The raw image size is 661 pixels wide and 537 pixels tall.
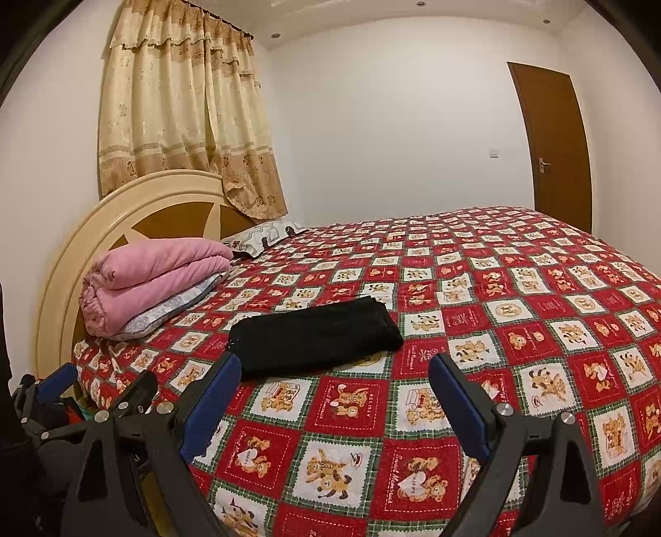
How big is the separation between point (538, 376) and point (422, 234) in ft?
2.79

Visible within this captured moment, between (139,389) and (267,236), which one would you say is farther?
(267,236)

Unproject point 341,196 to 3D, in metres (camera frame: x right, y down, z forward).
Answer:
(0.077, -0.852, 2.377)

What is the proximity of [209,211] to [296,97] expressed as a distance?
1.72 m

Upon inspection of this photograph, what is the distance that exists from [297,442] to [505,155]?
9.041 ft

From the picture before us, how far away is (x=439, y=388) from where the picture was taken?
0.10 meters

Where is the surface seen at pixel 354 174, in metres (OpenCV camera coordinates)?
(0.203, -1.044, 2.277)

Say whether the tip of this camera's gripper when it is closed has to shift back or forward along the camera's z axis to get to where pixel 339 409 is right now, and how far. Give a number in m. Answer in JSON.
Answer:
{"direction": "forward", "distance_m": 0.162}

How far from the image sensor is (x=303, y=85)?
2.03 metres

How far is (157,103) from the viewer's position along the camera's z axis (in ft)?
2.92

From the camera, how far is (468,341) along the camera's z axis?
0.36 metres

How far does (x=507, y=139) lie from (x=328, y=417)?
9.094 ft

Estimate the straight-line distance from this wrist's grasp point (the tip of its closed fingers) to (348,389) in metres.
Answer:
0.22

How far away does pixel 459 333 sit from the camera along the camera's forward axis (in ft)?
1.28

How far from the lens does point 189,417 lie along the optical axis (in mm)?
69

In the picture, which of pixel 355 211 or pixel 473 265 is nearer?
pixel 473 265

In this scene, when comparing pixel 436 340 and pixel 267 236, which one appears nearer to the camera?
pixel 436 340

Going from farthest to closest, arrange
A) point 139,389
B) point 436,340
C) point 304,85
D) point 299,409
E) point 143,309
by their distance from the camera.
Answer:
point 304,85, point 143,309, point 436,340, point 299,409, point 139,389

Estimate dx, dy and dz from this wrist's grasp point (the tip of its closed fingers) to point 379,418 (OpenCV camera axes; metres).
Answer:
(0.053, 0.123, 0.139)

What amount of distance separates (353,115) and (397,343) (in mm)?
2407

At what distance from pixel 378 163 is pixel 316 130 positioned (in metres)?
0.71

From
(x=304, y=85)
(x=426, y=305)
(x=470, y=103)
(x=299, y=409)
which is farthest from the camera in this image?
(x=304, y=85)

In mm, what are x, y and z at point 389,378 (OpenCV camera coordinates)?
(78, 132, 329)

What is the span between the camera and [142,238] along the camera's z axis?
0.89 m

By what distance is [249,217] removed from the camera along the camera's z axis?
5.464ft

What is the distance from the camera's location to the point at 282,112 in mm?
2172

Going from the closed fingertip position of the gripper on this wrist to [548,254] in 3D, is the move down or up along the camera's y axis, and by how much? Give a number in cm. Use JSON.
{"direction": "up", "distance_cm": 12.6}
